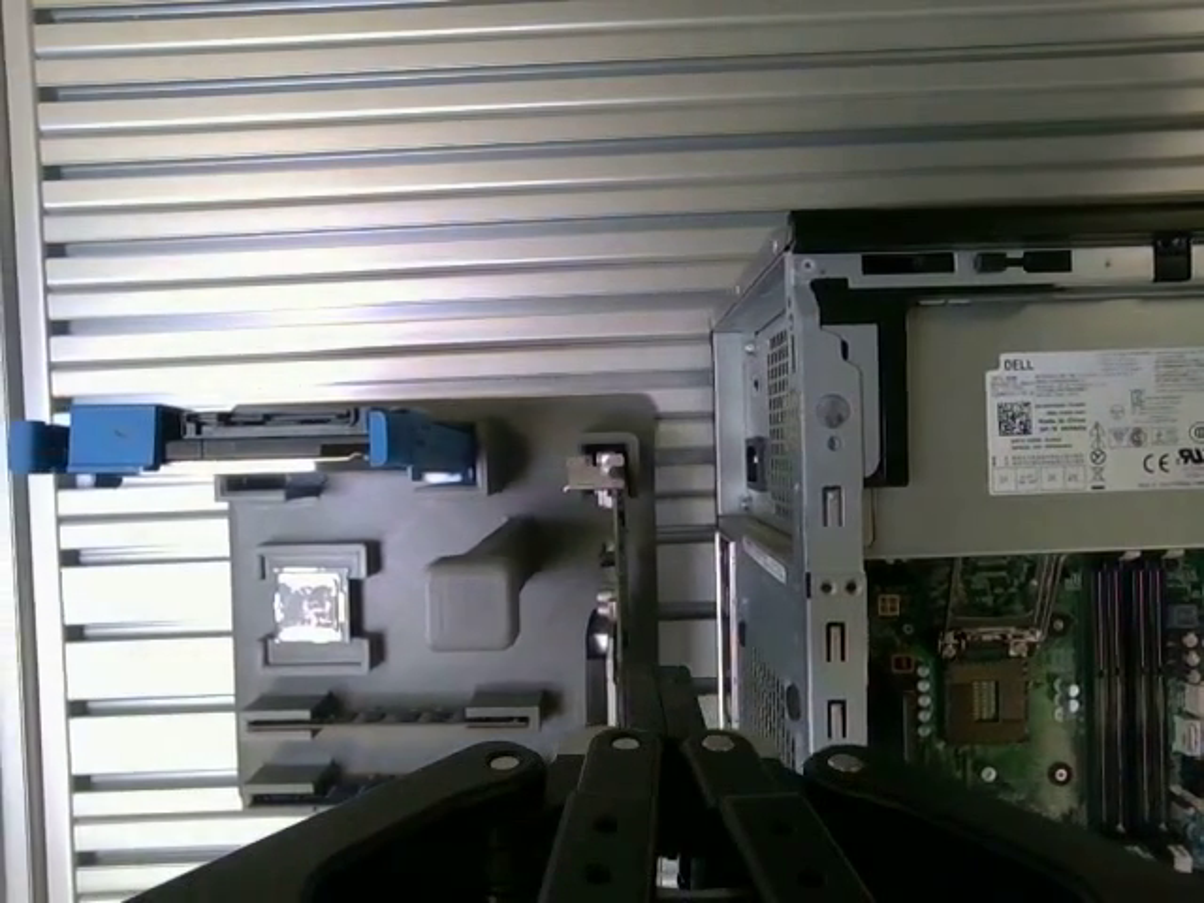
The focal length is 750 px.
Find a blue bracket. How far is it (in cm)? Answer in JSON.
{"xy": [407, 441], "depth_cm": 22.9}
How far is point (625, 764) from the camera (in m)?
0.11
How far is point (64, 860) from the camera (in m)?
0.39
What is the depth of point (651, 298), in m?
0.38
